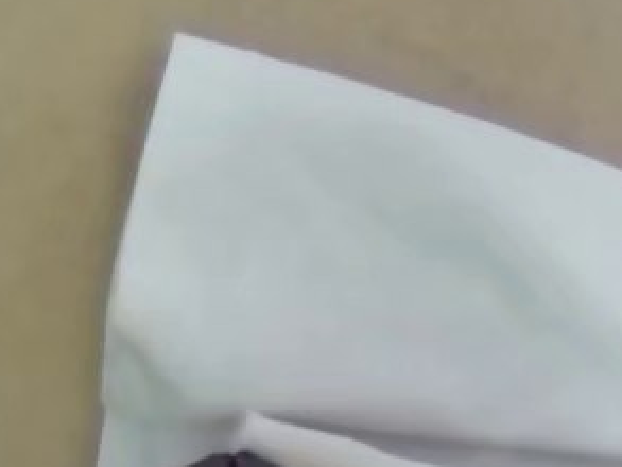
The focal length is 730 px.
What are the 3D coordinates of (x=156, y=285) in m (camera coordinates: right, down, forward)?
(-0.039, 0.013, 0.182)

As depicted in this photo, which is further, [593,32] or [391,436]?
[593,32]

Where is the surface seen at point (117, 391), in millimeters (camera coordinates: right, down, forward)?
(-55, 46, 203)

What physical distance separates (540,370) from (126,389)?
5.16 inches

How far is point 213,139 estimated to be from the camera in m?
0.195

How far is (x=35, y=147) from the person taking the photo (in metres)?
0.207

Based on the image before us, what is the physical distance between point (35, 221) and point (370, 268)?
99 mm

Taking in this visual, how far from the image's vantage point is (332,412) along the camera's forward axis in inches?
7.98

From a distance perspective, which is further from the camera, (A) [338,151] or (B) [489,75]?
(B) [489,75]

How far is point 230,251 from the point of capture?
19.2cm

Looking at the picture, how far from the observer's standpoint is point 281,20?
0.230 m

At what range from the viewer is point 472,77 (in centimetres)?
24.8

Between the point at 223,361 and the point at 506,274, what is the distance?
0.303 feet

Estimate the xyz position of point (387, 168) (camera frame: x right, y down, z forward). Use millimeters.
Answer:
(22, -19, 212)

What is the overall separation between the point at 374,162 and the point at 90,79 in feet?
0.292

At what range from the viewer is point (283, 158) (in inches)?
7.95

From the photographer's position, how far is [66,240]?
208 millimetres

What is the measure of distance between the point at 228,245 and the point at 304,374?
0.136 feet

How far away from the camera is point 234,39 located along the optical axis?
225 millimetres

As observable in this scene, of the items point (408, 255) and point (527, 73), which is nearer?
point (408, 255)

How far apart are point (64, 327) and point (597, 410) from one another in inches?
7.05
